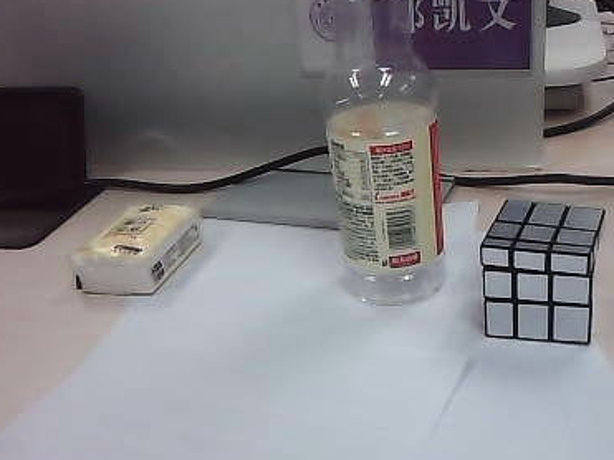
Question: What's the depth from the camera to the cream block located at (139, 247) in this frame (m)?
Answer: Estimated at 0.484 m.

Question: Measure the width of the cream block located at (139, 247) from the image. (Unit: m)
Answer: I'd say 0.071 m.

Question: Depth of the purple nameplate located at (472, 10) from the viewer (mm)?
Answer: That's 553 mm.

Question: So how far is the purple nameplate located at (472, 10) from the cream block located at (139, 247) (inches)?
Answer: Just about 11.4 in.

